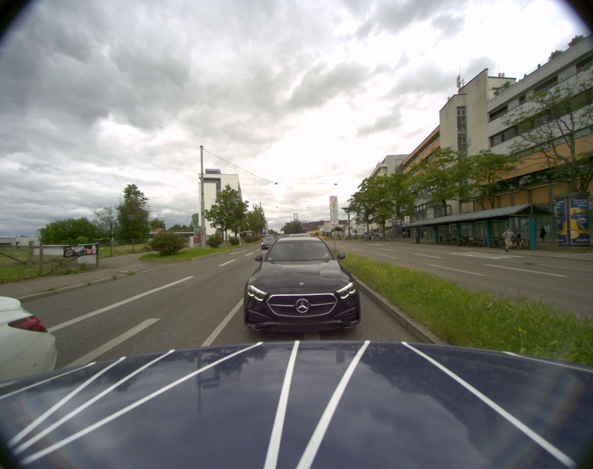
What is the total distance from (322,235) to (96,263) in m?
67.4

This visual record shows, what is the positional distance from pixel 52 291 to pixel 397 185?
1712 inches

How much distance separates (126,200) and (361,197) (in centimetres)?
5296

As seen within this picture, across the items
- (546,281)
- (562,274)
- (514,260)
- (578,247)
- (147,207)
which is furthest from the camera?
(147,207)

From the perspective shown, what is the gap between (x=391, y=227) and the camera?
60223 mm

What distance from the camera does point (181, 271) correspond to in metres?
10.5

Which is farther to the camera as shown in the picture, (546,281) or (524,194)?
(524,194)

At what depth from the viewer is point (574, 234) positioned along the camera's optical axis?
14.7 m

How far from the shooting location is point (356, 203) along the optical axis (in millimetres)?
40875

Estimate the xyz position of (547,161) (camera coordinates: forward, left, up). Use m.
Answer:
(19.44, -23.35, 7.05)

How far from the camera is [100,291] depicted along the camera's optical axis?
6979 millimetres

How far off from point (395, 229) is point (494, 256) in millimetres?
45882

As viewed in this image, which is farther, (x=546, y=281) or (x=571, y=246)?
(x=571, y=246)

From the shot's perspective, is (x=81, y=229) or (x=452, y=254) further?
(x=81, y=229)

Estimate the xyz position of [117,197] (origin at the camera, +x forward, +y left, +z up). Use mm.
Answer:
(46540, 40199, 8728)

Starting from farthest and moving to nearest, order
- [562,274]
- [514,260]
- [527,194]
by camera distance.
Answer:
[527,194]
[514,260]
[562,274]

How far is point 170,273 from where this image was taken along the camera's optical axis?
33.1 feet

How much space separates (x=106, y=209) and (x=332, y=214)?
53.2m

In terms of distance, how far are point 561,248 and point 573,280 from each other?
39.0ft

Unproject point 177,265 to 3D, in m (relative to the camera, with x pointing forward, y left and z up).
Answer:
(12.64, 7.31, -1.77)

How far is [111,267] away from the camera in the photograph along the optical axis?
1202 centimetres

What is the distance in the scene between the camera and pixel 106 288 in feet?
24.0

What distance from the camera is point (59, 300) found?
19.9 ft
